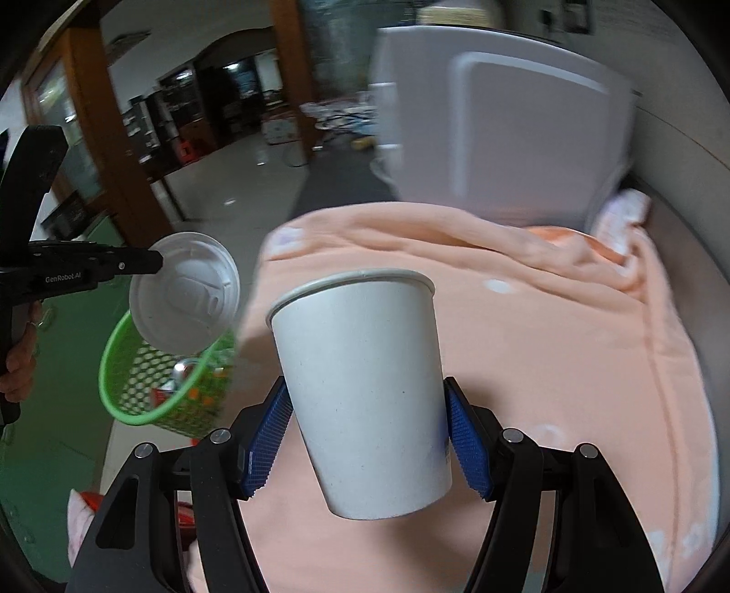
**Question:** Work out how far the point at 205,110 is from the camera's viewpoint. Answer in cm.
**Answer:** ~336.2 cm

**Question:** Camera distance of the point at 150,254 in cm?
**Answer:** ~16.1 cm

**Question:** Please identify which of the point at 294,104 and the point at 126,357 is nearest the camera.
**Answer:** the point at 126,357

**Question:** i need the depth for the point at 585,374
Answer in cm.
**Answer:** ~18.8 cm

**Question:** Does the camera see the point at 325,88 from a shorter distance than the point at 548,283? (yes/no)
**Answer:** no

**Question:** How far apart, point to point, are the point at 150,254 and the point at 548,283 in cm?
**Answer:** ~35.7 cm

